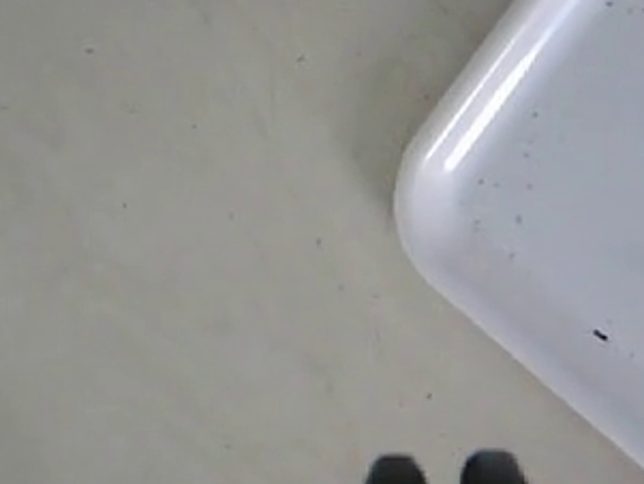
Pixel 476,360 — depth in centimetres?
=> Its depth is about 31.6 cm.
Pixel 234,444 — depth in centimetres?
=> Its depth is about 35.1 cm.
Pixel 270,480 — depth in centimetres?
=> Its depth is about 34.7 cm.
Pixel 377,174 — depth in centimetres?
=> Its depth is about 32.6 cm.
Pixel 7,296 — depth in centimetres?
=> Its depth is about 38.3 cm.
